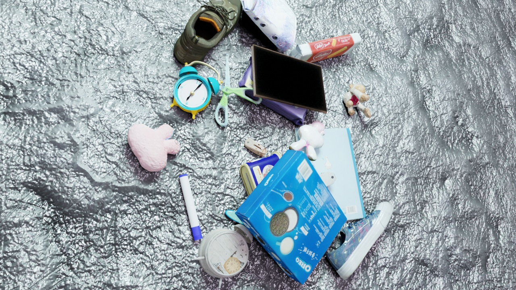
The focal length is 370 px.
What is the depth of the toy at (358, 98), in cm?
105.1
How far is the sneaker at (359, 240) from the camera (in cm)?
93.7
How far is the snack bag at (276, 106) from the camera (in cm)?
94.1
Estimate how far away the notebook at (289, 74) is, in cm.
91.8
